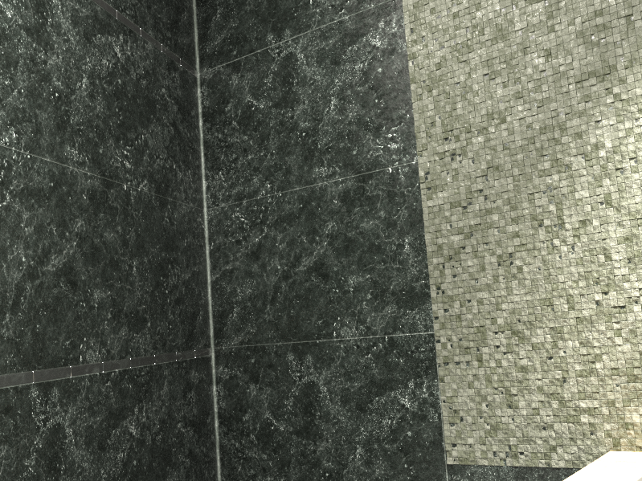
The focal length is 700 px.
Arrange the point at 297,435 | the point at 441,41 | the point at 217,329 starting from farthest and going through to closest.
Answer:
the point at 217,329 → the point at 297,435 → the point at 441,41

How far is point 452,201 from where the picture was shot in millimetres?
2144

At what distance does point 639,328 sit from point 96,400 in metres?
1.51

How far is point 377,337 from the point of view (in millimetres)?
2320

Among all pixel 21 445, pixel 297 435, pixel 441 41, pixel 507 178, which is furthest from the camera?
pixel 297 435

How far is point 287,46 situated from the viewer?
266 centimetres

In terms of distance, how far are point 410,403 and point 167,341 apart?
87cm

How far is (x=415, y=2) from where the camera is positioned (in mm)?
2268

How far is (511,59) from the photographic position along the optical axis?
2.02m

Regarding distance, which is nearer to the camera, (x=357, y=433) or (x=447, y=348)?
(x=447, y=348)

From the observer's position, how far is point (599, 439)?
5.90 ft

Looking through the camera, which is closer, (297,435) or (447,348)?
(447,348)

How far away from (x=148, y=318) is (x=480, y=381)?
3.62 feet

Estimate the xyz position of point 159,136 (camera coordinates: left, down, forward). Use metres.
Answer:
(0.56, -0.37, 2.62)

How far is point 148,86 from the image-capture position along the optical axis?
8.44 feet

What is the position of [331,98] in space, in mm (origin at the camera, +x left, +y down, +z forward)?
(-40, -501, 2499)

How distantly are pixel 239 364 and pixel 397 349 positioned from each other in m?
0.74

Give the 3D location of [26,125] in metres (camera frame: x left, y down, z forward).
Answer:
(0.74, -0.29, 1.93)

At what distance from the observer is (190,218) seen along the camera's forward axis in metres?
2.79

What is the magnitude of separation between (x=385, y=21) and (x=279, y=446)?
1.55m

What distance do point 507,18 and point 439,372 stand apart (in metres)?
1.10

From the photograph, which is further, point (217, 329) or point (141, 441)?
point (217, 329)

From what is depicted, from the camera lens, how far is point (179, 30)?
2.87 m
